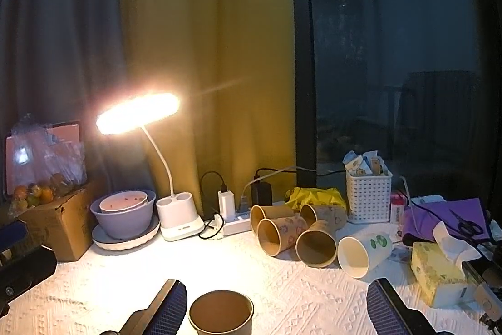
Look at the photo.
Operator: Is this statement false or true: the desk lamp is not to the left of the white cup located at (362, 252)?
Robot: false
Operator: Along the image's horizontal, which way should someone push the white cup to move it toward the desk lamp, right or left?
Robot: left
